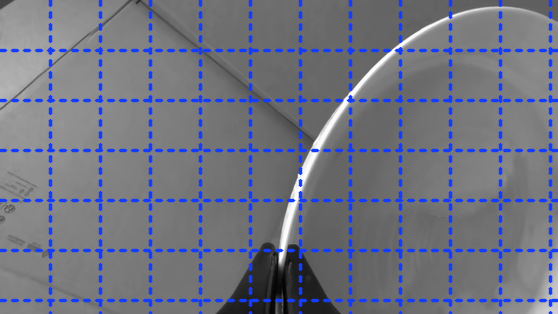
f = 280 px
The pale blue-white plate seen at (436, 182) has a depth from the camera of 13.9 centimetres.
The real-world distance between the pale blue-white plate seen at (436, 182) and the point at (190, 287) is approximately 66.3 centimetres.
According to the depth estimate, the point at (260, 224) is 76.5 centimetres from the camera.
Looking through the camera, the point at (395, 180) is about 13.2 centimetres away.
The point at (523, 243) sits 15.6 centimetres from the camera.
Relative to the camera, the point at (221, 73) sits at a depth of 78.5 centimetres.
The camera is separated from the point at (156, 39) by 72.1 centimetres.
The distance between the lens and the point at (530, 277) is 15.5 centimetres.
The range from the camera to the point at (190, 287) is 66.0 centimetres.
